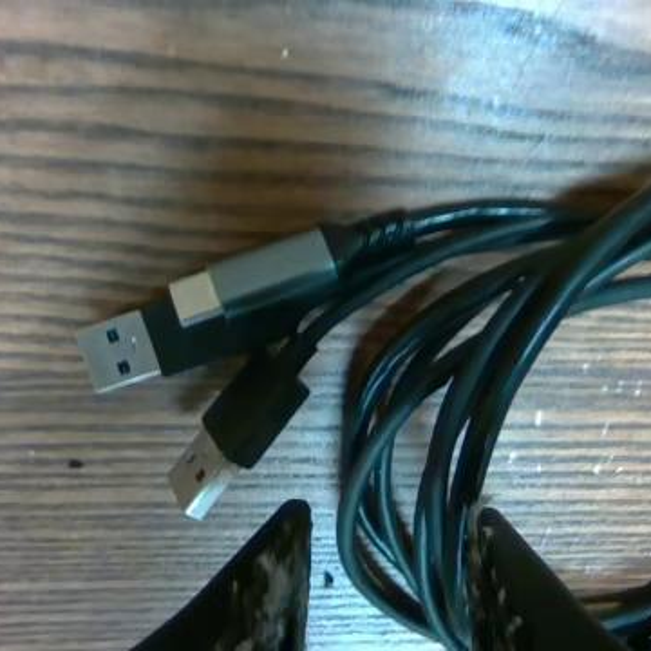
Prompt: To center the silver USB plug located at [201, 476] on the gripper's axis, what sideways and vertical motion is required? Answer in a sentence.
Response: Correction is 34 millimeters left and 2 millimeters up.

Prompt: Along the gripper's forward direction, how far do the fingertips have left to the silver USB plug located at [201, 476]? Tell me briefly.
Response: The silver USB plug located at [201, 476]: 11 millimeters.

